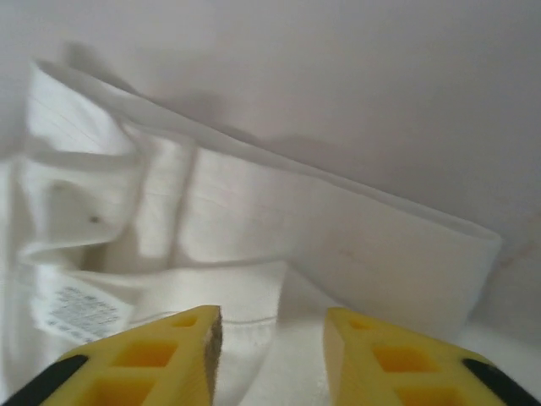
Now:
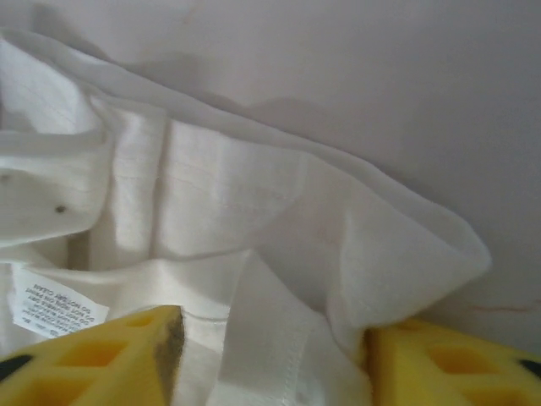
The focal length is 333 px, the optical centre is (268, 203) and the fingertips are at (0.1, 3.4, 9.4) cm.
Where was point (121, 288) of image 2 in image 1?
[150, 289]
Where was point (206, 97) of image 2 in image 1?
[226, 130]
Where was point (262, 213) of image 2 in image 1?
[281, 228]
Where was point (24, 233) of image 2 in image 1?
[63, 239]
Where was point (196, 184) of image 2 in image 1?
[220, 203]
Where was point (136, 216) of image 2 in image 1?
[161, 229]
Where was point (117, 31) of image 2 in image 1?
[145, 70]
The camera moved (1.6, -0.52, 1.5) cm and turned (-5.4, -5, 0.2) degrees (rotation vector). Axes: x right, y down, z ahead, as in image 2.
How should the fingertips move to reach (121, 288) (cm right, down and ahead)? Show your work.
Same point in image 1: (150, 289)
Lens distortion: small
Corrected for the turn = (150, 289) rotated by (5.4, 5, -0.2) degrees = (184, 255)
Shift in x = 184 - 121 = 63 px
Pixels from centre = 184 - 268 = -84 px
Depth = (focal length * move right - pixels from centre * move ahead) / shift = (333 * 1.6 - (-84) * 1.5) / 63 = (532.8 - (-126)) / 63 = 658.8 / 63 = 10.5 cm
Right of the camera = (x - centre x) * depth / focal length = (121 - 268) * 10.5 / 333 = -4.6 cm
Down from the camera = (y - centre y) * depth / focal length = (288 - 203) * 10.5 / 333 = 2.7 cm
From the fingertips = (right, down, depth) - fingertips = (-4.6, 2.7, 10.5) - (0.1, 3.4, 9.4) = (-4.7, -0.7, 1.1) cm
If I closed now, would that point be between the fingertips? maybe
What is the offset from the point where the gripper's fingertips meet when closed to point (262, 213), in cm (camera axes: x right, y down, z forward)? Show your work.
Same point in image 1: (281, 228)
Lens distortion: small
Corrected for the turn = (281, 228) rotated by (5.4, 5, -0.2) degrees = (310, 197)
Shift in x = 310 - 262 = 48 px
Pixels from centre = 310 - 268 = 42 px
Depth = (focal length * move right - pixels from centre * move ahead) / shift = (333 * 1.6 - 42 * 1.5) / 48 = (532.8 - 63) / 48 = 469.8 / 48 = 9.8 cm
Right of the camera = (x - centre x) * depth / focal length = (262 - 268) * 9.8 / 333 = -0.2 cm
Down from the camera = (y - centre y) * depth / focal length = (213 - 203) * 9.8 / 333 = 0.3 cm
From the fingertips = (right, down, depth) - fingertips = (-0.2, 0.3, 9.8) - (0.1, 3.4, 9.4) = (-0.3, -3.1, 0.4) cm
If I closed now, would that point be between the fingertips? no
